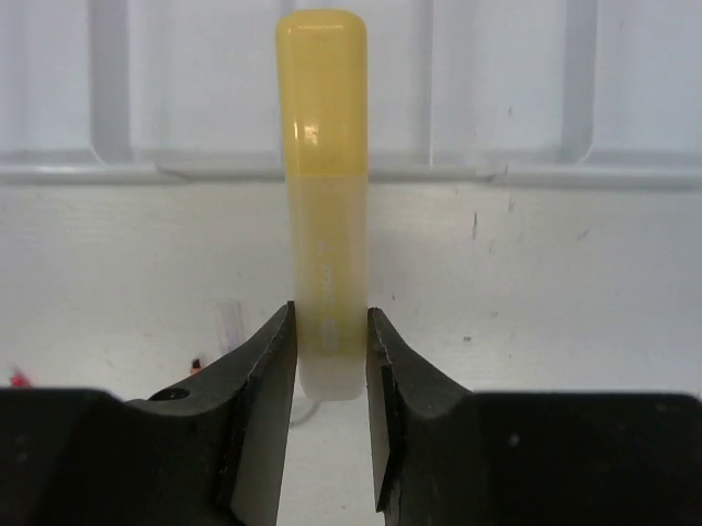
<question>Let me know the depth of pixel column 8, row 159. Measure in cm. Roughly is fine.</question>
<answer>About 27 cm.</answer>
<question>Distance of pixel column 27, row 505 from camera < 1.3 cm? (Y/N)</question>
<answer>N.</answer>
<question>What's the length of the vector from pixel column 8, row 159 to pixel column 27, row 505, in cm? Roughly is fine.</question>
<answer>About 33 cm.</answer>
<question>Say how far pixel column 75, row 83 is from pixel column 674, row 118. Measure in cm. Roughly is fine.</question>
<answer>About 36 cm.</answer>
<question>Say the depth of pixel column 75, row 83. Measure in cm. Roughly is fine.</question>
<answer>About 27 cm.</answer>
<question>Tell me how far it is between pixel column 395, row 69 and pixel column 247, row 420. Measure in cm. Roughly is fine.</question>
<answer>About 23 cm.</answer>
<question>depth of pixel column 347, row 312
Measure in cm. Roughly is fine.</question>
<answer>About 14 cm.</answer>
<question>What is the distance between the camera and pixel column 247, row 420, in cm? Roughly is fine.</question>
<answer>About 7 cm.</answer>
